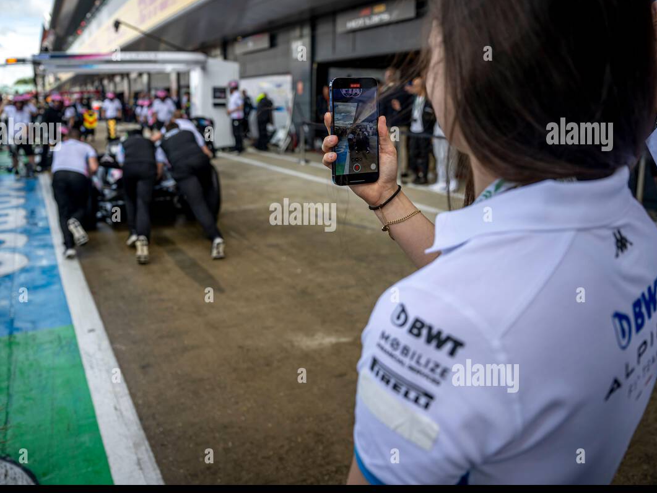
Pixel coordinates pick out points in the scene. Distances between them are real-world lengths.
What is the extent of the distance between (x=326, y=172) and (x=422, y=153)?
2608 millimetres

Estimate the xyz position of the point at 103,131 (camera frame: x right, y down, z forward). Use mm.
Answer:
(-11529, -5877, 26405)

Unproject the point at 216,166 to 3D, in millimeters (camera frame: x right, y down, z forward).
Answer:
(-2947, -2090, 13705)

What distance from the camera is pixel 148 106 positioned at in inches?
702

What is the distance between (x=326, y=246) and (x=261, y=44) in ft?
49.7

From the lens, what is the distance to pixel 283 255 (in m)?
6.39

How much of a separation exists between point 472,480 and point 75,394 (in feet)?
11.0

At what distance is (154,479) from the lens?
264cm

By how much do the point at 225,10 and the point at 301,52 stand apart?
4.52 m

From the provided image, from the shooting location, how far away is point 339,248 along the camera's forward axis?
664 centimetres

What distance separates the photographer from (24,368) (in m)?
3.77

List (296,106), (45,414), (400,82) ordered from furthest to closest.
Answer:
(296,106) > (45,414) > (400,82)

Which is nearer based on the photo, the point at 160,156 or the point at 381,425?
the point at 381,425

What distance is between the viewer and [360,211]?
8.63 m

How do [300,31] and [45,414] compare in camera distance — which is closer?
[45,414]

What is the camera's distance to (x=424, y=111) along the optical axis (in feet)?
33.6

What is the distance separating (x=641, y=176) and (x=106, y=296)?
7347mm

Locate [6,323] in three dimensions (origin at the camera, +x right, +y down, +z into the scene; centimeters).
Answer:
(-286, 68, 455)

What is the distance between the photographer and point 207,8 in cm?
1654

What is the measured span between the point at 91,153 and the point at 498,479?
750cm

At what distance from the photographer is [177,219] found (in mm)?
8303

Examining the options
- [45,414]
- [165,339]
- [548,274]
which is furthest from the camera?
[165,339]
